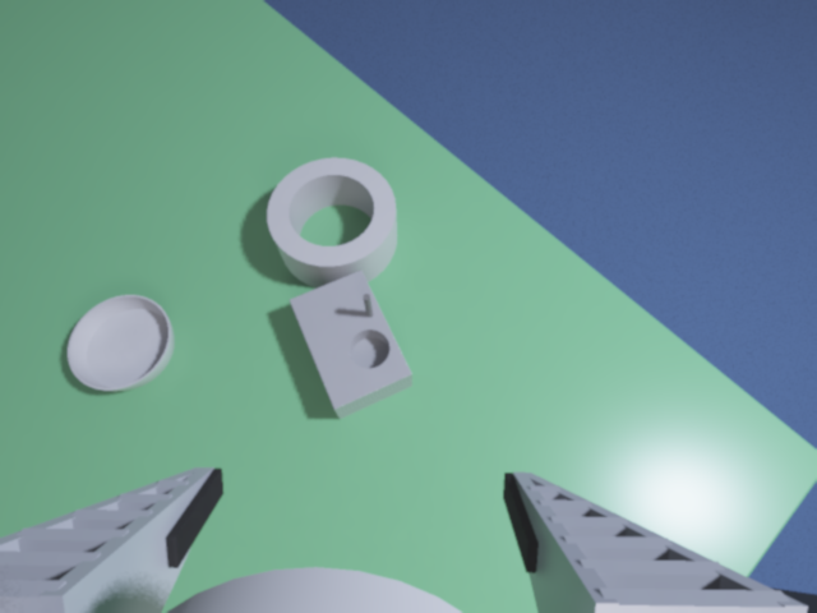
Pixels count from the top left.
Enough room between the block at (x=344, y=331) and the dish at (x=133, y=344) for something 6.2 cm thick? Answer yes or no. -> Yes
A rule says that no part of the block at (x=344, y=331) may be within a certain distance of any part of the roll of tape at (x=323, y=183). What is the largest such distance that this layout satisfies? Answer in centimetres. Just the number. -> 0.4
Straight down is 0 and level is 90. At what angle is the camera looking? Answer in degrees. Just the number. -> 24
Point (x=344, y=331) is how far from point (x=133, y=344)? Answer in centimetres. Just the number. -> 19.4
